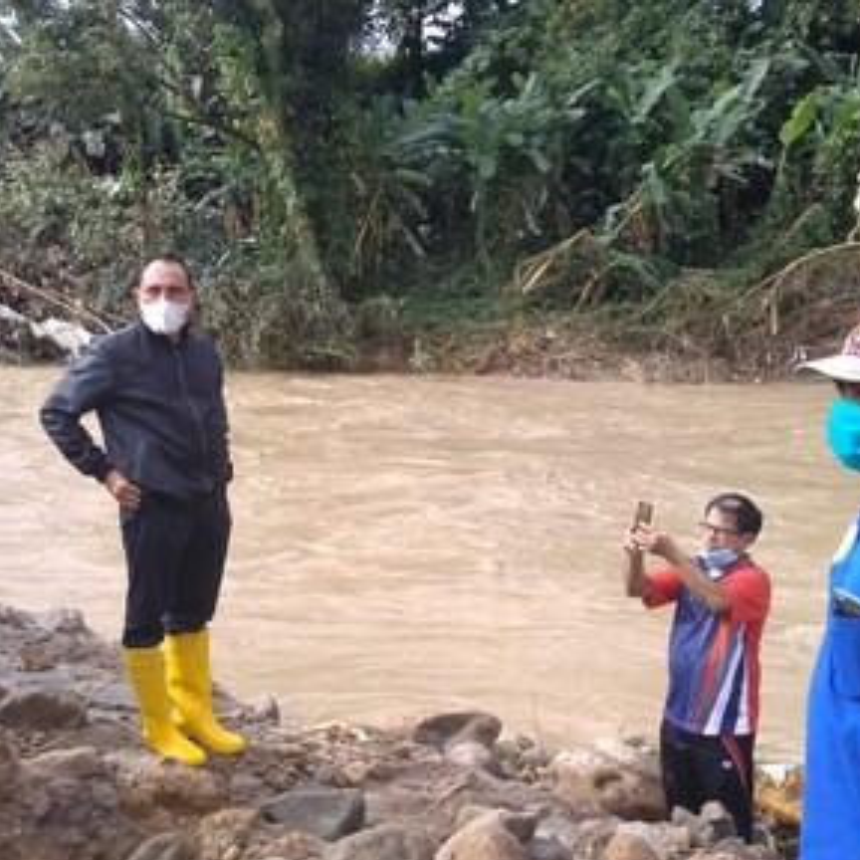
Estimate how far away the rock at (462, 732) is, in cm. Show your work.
Edge pixels: (412, 731), (502, 727)
Real span: about 31.9 cm
Span in pixels = sqrt((502 - 412)^2 + (731 - 727)^2) = 90 px
Focal length: about 1570 px
Depth = focal length * real span / span in pixels = 1570 * 31.9 / 90 = 556.5 cm
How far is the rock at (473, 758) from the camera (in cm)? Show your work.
Edge pixels: (444, 749), (501, 762)
Real span: about 18.8 cm
Span in pixels = sqrt((501 - 444)^2 + (762 - 749)^2) = 58 px
Depth = focal length * real span / span in pixels = 1570 * 18.8 / 58 = 508.9 cm
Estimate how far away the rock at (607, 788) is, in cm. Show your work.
Edge pixels: (548, 772), (663, 796)
Real span: about 36.6 cm
Span in pixels = sqrt((663 - 548)^2 + (796 - 772)^2) = 117 px
Depth = focal length * real span / span in pixels = 1570 * 36.6 / 117 = 491.1 cm
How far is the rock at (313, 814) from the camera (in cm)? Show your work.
Edge pixels: (260, 811), (366, 811)
Real span: about 28.0 cm
Span in pixels = 366 - 260 = 106 px
Depth = focal length * real span / span in pixels = 1570 * 28.0 / 106 = 414.7 cm
